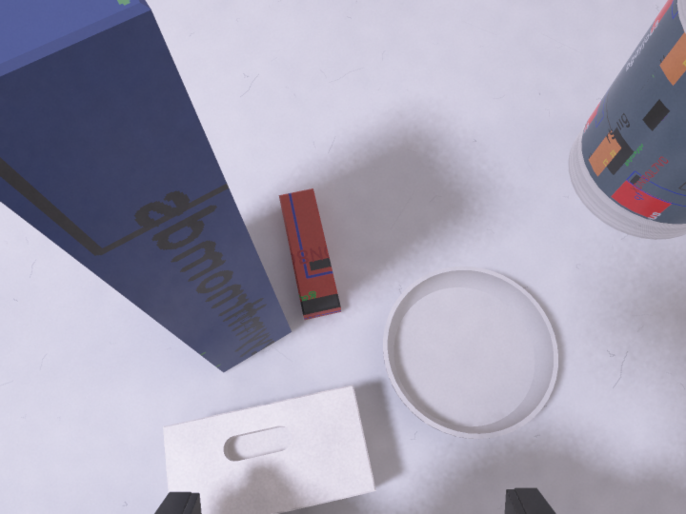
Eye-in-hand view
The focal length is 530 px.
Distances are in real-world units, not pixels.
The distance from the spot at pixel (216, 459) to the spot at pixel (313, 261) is 8 centimetres.
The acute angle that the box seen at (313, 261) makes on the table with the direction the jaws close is 78°.
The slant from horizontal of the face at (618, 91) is 90°.
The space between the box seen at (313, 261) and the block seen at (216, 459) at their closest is 3 centimetres.
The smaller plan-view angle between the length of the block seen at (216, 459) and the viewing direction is 80°.
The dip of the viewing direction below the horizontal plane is 68°.
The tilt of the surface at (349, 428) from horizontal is 0°.
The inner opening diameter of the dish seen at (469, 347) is 6 centimetres.
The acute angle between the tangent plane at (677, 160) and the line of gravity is 0°.
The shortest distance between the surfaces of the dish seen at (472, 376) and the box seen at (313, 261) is 2 centimetres.
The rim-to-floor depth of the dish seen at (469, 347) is 1 centimetre.
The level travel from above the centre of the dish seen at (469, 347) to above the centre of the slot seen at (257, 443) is 8 centimetres.
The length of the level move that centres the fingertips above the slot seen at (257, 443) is 4 centimetres.
